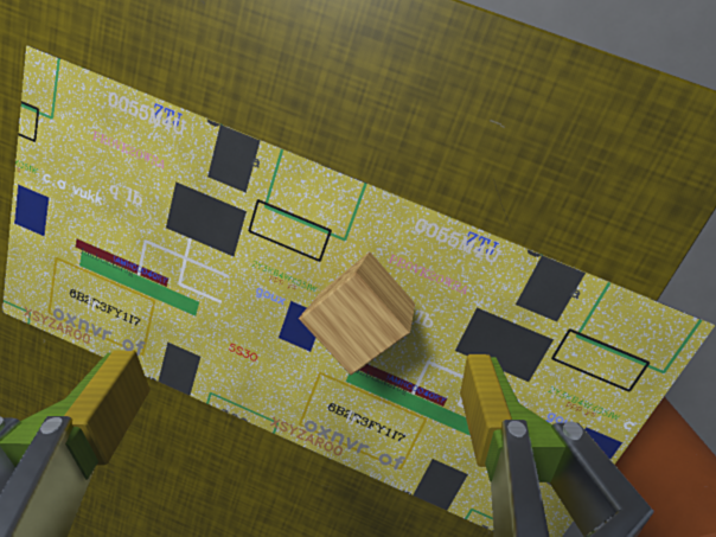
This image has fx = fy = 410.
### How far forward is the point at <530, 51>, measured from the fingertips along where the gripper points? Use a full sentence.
The gripper's remaining advance to be level with the point at <530, 51> is 15.4 centimeters.

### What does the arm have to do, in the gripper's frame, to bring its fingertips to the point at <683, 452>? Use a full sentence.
In gripper coordinates, the offset from the fingertips to the point at <683, 452> is 27.2 centimeters right, 20.0 centimeters down and 10.0 centimeters forward.

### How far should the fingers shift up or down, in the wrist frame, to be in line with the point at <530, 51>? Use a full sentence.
The vertical component of the point at <530, 51>'s offset from the gripper axis, in the wrist image, is 8.5 centimeters up.

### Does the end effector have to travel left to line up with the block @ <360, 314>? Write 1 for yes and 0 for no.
0

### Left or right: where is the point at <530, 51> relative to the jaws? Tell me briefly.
The point at <530, 51> lies to the gripper's right.

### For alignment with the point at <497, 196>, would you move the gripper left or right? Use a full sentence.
Relative to the gripper, the point at <497, 196> is on the right.

